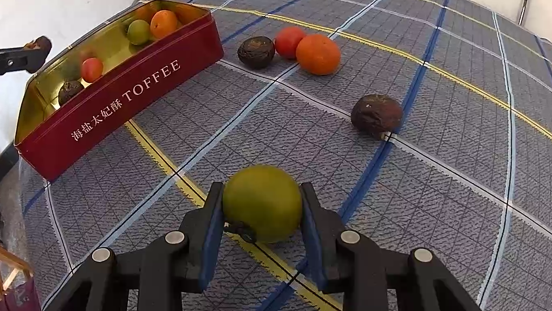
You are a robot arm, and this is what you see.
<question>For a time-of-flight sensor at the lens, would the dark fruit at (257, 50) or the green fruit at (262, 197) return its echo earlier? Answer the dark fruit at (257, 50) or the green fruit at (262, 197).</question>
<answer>the green fruit</answer>
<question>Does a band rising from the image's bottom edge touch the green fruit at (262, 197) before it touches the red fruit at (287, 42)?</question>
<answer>yes</answer>
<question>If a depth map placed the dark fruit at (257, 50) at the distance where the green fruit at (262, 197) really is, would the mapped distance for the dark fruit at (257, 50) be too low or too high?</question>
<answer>too low</answer>
